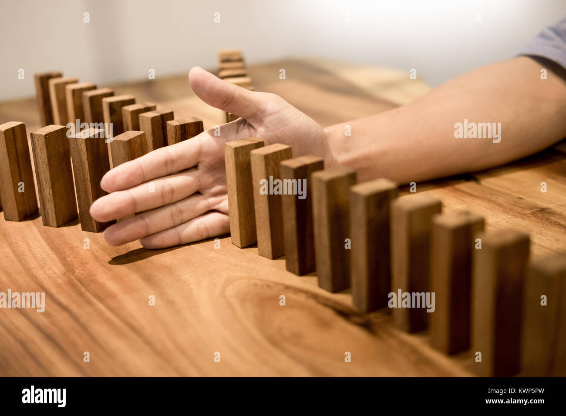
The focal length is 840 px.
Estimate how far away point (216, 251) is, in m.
0.55
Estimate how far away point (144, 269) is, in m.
0.54
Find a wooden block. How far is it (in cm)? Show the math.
Location: (498, 301)
Edge pixels: (494, 376), (503, 231)
Size in the image = √((503 − 494)² + (376 − 231)²) = 145 px
Physical size ≈ 7.3 cm
Distance from the camera = focal length × physical size ÷ size in the image = 840 × 7.3 ÷ 145 = 42.3 cm
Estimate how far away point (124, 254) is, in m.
0.56
